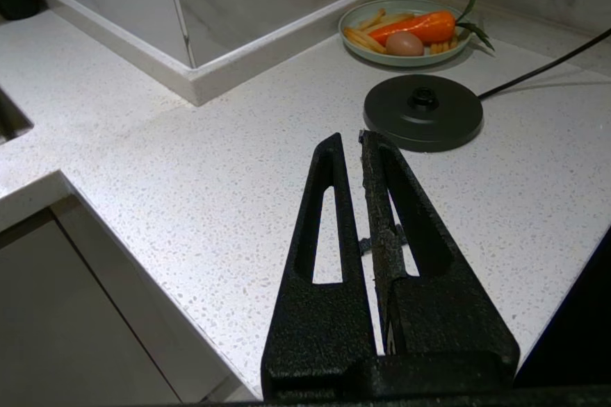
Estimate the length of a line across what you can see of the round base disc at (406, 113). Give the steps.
Real size ≈ 13.7 cm
Edges: (364, 113), (482, 113)
Apparent size = 482 - 364 = 118 px
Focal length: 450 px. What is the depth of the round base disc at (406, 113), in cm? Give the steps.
Distance from the camera = focal length × real size / apparent size = 450 × 13.7 / 118 = 52.2 cm
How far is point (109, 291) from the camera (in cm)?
65.7
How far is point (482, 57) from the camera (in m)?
0.638
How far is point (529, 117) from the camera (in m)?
0.533
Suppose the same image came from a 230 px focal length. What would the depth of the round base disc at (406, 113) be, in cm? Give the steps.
Distance from the camera = focal length × real size / apparent size = 230 × 13.7 / 118 = 26.7 cm
